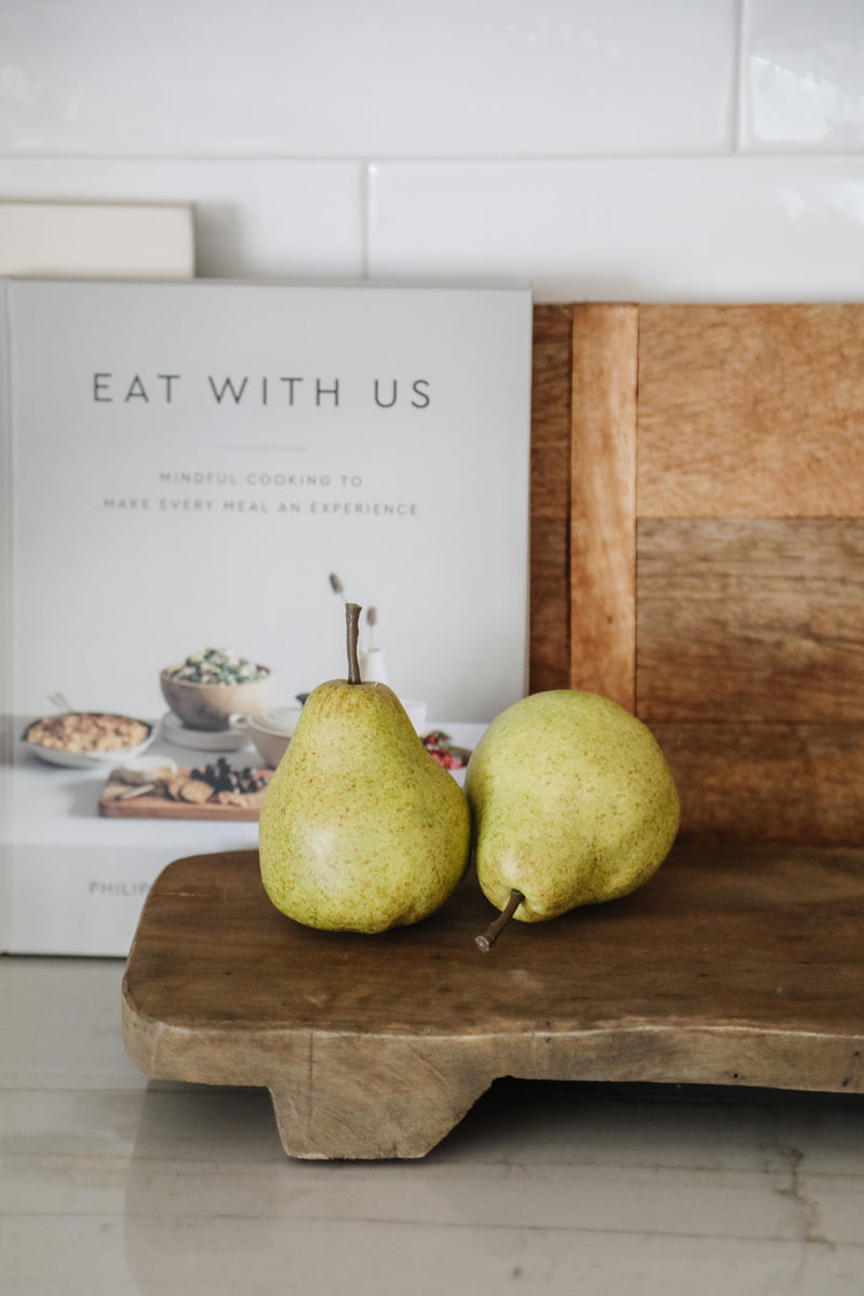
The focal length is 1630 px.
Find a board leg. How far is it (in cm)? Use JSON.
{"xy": [375, 1096], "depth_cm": 55.6}
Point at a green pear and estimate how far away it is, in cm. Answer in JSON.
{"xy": [361, 814], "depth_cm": 59.0}
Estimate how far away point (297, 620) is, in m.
0.72
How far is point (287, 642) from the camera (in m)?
0.72
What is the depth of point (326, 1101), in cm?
55.6
